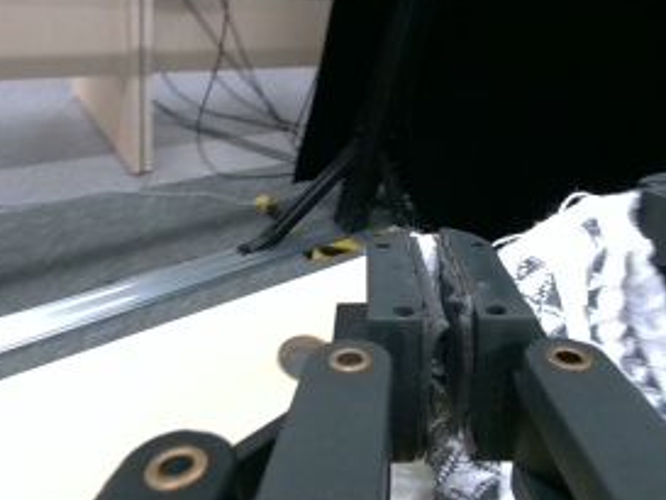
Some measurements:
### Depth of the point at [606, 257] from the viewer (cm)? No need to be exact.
~15 cm.

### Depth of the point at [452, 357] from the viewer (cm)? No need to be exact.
~8 cm.

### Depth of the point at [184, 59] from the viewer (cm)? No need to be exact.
~148 cm.

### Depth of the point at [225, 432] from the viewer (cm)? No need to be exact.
~38 cm.

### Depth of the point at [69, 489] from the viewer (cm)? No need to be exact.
~33 cm.

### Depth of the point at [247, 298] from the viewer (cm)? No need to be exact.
~48 cm.

